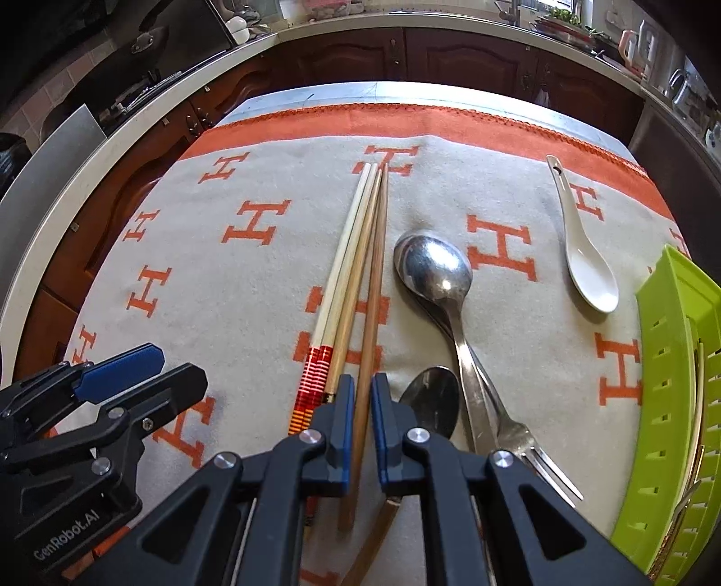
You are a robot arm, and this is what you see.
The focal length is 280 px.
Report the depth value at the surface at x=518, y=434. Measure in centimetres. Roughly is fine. About 11 cm from the camera.
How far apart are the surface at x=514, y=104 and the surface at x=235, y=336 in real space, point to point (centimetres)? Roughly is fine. Estimated: 43 cm.
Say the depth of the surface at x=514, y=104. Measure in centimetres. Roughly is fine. 26 cm.
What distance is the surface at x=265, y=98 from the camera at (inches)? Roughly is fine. The surface at x=265, y=98 sits about 13 in away.
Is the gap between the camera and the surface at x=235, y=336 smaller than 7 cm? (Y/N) N
